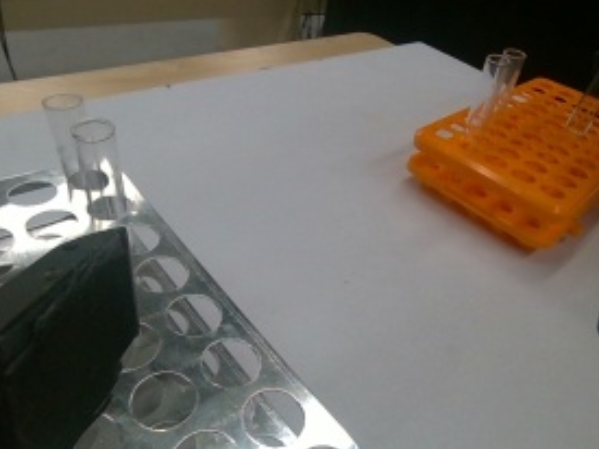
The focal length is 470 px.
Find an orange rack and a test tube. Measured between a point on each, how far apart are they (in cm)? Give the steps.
Orange rack: at (523, 173), depth ≈ 33.7 cm
Test tube: at (94, 131), depth ≈ 17.8 cm
Gap across the image ≈ 23.3 cm
Depth gap = 33.7 - 17.8 = 15.9 cm
Distance = √(gap across the image² + depth gap²) = √(23.3² + 15.9²) = 28.2 cm
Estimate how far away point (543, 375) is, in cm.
25.9
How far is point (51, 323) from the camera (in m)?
0.064
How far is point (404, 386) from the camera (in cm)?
24.0
